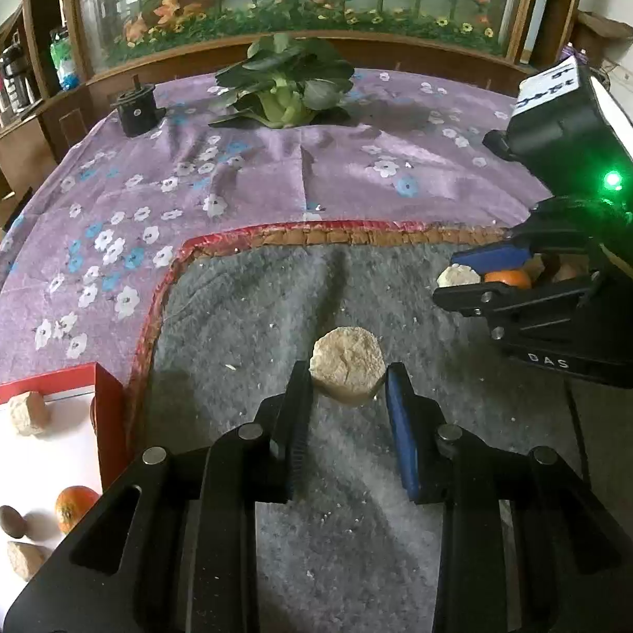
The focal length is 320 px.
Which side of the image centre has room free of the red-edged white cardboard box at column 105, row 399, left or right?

right

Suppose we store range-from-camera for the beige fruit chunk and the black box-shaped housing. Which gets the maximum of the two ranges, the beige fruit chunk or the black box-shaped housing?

the beige fruit chunk

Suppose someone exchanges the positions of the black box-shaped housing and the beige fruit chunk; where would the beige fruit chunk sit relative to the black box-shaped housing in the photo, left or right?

right

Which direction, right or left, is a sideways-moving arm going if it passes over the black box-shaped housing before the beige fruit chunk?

left

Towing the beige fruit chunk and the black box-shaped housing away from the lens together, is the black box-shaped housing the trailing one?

yes

